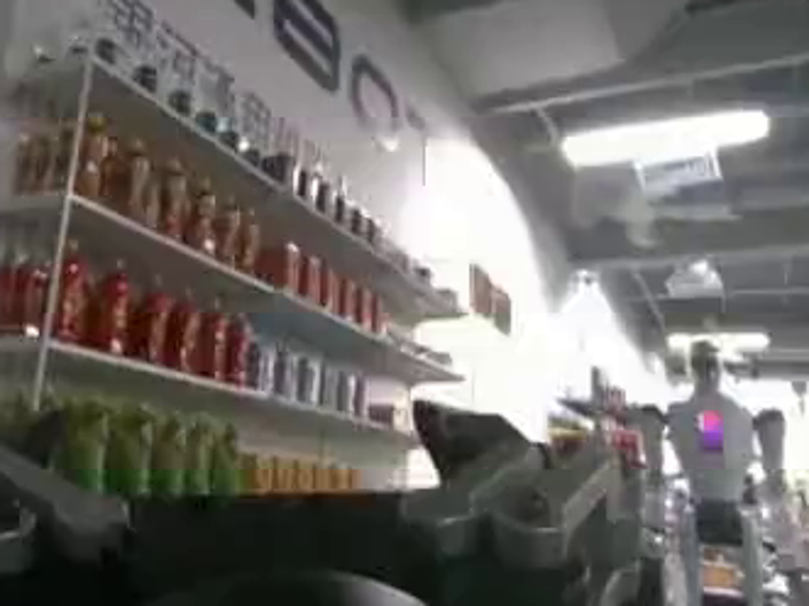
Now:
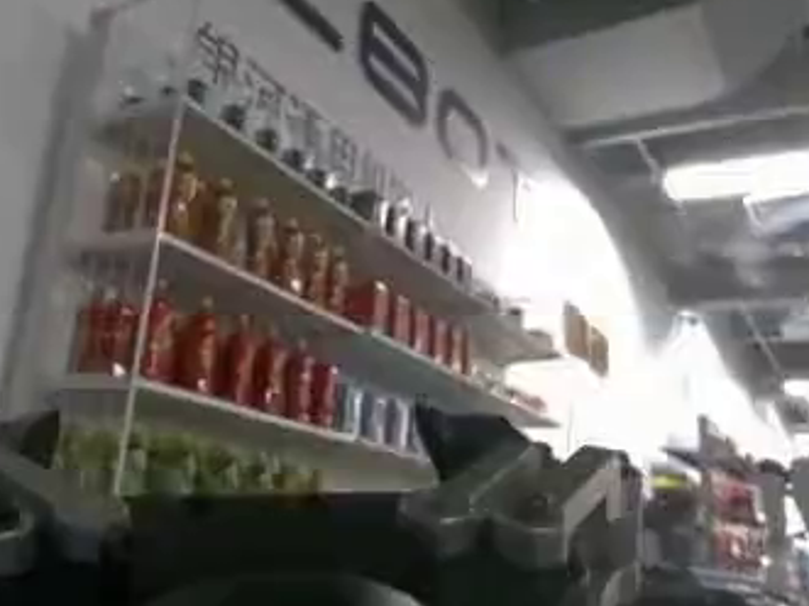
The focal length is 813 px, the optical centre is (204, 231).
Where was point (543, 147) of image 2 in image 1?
[451, 114]
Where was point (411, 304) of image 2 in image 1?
[323, 265]
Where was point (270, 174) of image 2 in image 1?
[183, 137]
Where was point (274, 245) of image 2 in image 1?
[187, 207]
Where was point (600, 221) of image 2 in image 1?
[503, 184]
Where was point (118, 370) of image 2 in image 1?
[30, 331]
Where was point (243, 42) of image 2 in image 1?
[155, 4]
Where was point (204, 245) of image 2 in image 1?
[115, 207]
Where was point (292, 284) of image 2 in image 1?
[205, 246]
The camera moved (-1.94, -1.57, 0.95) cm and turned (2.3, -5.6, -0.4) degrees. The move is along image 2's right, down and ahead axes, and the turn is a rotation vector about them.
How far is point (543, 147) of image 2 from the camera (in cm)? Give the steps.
Same point in image 1: (451, 114)
Lens distortion: small
Without the rotation = (451, 114) rotated by (-2.3, 5.6, 0.4) degrees = (540, 146)
Disparity in x = 540 - 543 = -3 px, too small to triangulate
Depth: about 518.3 cm
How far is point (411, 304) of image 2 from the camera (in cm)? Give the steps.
Same point in image 1: (323, 265)
Lens distortion: small
Without the rotation = (323, 265) rotated by (-2.3, 5.6, 0.4) degrees = (406, 300)
Disparity in x = 406 - 411 = -5 px, too small to triangulate
Depth: about 299.5 cm
